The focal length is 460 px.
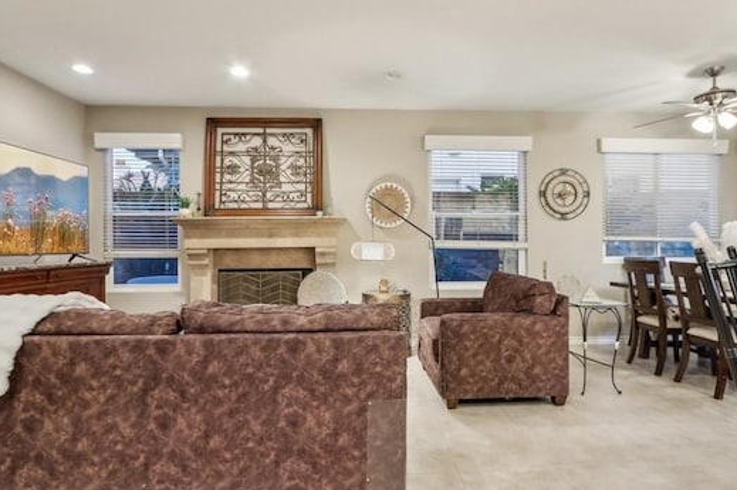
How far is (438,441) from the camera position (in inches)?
102

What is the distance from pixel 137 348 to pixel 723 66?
14.8 ft

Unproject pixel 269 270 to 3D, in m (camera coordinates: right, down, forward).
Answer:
(-1.06, 0.27, 4.96)

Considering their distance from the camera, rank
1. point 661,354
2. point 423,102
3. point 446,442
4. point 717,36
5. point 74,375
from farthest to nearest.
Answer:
point 423,102 > point 661,354 > point 717,36 > point 446,442 > point 74,375

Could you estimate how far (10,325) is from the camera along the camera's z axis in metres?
1.80

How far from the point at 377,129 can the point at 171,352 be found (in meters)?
3.68

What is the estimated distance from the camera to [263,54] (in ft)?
11.6

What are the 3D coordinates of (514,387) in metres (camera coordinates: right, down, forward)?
(1.01, 0.97, 3.07)

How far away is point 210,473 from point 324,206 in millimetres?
3371

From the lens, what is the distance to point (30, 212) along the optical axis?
3.96 m

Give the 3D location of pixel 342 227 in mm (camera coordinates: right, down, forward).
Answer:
(-271, -188, 5004)

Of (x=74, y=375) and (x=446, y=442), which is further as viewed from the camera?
(x=446, y=442)

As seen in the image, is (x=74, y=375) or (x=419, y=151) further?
(x=419, y=151)

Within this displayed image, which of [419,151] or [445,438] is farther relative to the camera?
[419,151]

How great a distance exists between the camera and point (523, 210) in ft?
16.5

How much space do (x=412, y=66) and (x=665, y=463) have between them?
3172mm

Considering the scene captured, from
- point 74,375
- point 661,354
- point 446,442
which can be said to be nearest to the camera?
point 74,375

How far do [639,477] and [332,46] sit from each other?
10.7 feet

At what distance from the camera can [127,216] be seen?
16.6 ft

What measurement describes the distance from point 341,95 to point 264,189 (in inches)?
51.2

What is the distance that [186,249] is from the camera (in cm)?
478

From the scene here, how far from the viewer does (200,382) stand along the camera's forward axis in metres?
1.83

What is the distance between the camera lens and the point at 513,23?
2.93m
